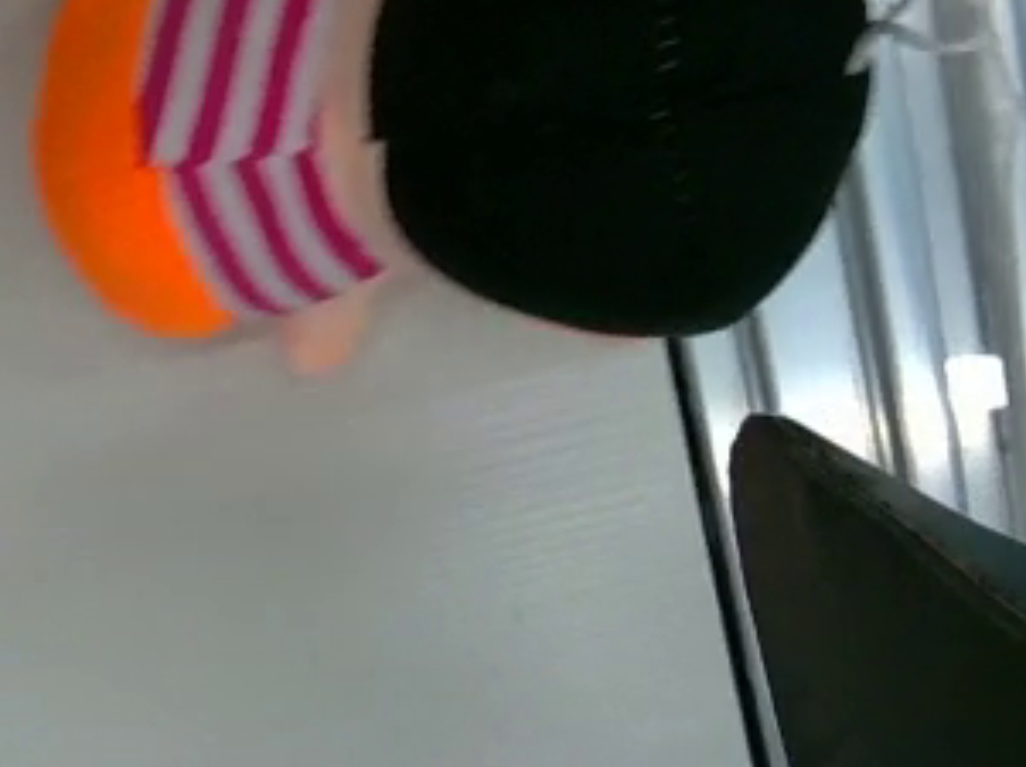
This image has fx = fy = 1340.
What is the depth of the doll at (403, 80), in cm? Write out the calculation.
True size ≈ 15.9 cm
Endpoints: (37, 107), (857, 47)
Size in the image = √((857 − 37)² + (107 − 47)²) = 822 px
Distance = focal length × true size / size in the image = 1340 × 15.9 / 822 = 25.9 cm
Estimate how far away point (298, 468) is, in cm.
35.2
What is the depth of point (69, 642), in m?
0.372
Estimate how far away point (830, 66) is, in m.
0.234
